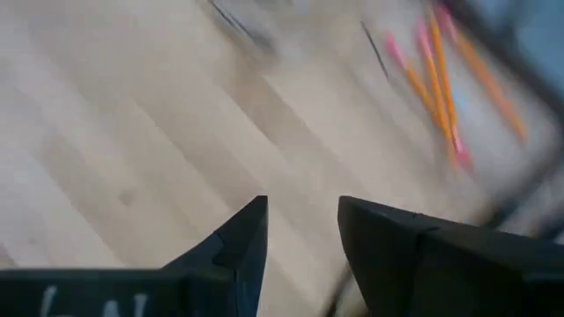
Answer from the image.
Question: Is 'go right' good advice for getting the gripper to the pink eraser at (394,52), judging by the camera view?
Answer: yes

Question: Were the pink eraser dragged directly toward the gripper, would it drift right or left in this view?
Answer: left

